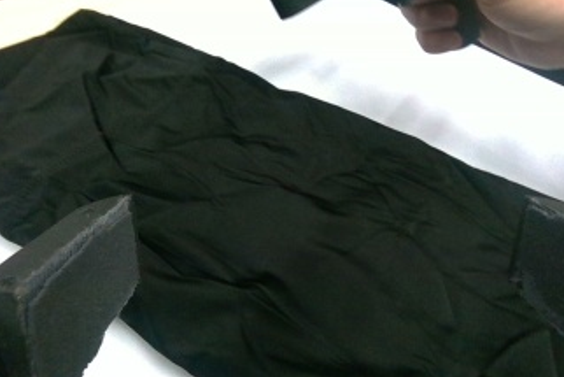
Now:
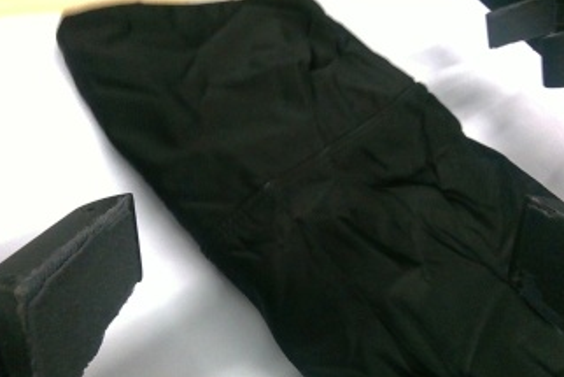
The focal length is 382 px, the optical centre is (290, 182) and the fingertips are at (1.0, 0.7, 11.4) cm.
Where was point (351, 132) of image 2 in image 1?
[143, 114]
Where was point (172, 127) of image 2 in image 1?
out of view
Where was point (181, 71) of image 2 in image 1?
out of view
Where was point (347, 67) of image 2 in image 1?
[147, 63]
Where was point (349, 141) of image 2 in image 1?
[141, 121]
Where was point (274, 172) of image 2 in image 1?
[46, 162]
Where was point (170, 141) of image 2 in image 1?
out of view
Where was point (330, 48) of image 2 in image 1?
[132, 52]
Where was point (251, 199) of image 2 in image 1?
[25, 186]
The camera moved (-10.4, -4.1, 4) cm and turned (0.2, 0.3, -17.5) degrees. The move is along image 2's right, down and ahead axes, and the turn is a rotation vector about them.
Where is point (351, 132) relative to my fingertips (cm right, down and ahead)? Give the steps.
Match in image 1: (143, 114)
Lens distortion: small
Corrected for the turn = (143, 114) rotated by (-0.2, -0.3, 17.5) degrees = (168, 74)
Shift in x = 168 - 351 = -183 px
Pixels from centre = 168 - 290 = -122 px
Depth = (focal length * move right - pixels from centre * move ahead) / shift = (382 * (-10.4) - (-122) * 4) / (-183) = (-3972.8 - (-488)) / (-183) = -3484.8 / (-183) = 19.0 cm
Right of the camera = (x - centre x) * depth / focal length = (351 - 290) * 19.0 / 382 = 3.0 cm
Down from the camera = (y - centre y) * depth / focal length = (132 - 182) * 19.0 / 382 = -2.5 cm
Offset = (right, down, depth) - fingertips = (3.0, -2.5, 19.0) - (1.0, 0.7, 11.4) = (2.0, -3.2, 7.6) cm
Between the fingers? no
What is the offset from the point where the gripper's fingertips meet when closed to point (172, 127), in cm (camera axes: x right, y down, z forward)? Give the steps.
Match in image 1: out of view, so can't triangulate
Depth: about 15.4 cm
Right of the camera = (x - centre x) * depth / focal length = (172 - 290) * 15.4 / 382 = -4.8 cm
Down from the camera = (y - centre y) * depth / focal length = (127 - 182) * 15.4 / 382 = -2.2 cm
Offset = (right, down, depth) - fingertips = (-4.8, -2.2, 15.4) - (1.0, 0.7, 11.4) = (-5.8, -2.9, 4.0) cm
Between the fingers? no
